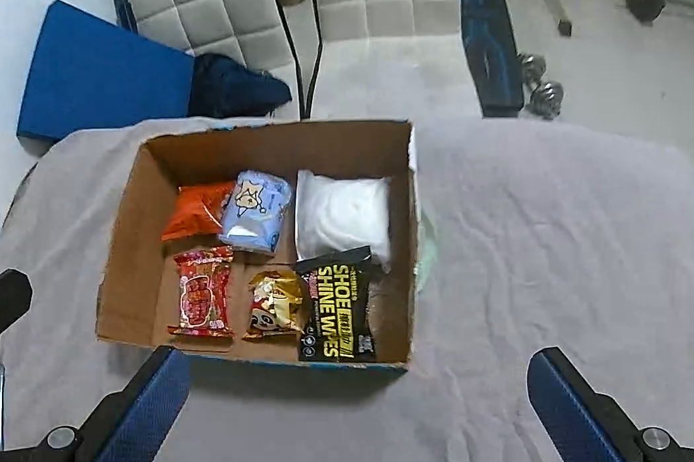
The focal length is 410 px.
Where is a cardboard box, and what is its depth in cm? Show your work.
Position in the image: (140, 286)
Endpoints: (252, 360), (266, 125)
Size in the image = √((266 − 252)² + (360 − 125)²) = 235 px
True size ≈ 26.8 cm
Depth = focal length × true size ÷ size in the image = 410 × 26.8 ÷ 235 = 46.8 cm
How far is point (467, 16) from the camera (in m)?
1.417
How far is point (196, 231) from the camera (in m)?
0.477
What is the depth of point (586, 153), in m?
0.499
